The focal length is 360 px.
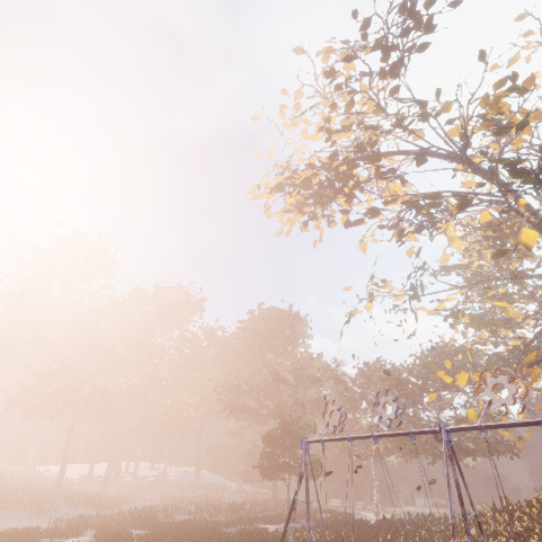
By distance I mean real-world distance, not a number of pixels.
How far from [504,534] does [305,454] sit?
15.2m

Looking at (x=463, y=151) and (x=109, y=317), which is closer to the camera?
(x=463, y=151)

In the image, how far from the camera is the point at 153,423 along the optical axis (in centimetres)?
8150

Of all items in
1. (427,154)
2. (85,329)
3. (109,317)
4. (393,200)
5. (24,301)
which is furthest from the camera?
(109,317)

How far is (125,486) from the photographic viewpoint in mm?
69288

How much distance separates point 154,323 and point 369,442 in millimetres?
38537

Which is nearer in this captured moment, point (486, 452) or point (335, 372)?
point (486, 452)

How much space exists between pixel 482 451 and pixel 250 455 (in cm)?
3193

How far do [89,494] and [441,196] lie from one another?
180ft

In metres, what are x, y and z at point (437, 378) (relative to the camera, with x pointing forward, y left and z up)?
(45.40, -20.24, -12.84)

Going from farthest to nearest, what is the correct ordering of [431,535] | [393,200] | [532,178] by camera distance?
[431,535] > [393,200] > [532,178]

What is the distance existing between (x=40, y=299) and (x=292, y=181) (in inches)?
2488

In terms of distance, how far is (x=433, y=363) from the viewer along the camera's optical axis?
151 ft

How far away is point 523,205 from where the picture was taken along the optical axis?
1695 centimetres

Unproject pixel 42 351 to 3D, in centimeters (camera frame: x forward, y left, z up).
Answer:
(5232, 3328, -1145)

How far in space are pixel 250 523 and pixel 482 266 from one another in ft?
122

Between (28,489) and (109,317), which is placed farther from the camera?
(109,317)

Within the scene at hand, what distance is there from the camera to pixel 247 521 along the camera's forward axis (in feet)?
113

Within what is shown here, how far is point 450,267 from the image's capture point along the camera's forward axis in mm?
46419

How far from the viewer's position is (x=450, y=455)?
391 inches

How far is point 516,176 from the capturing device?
14.6m

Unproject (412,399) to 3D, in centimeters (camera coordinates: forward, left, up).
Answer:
(4885, -1849, -1659)

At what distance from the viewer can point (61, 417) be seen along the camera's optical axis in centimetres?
6026
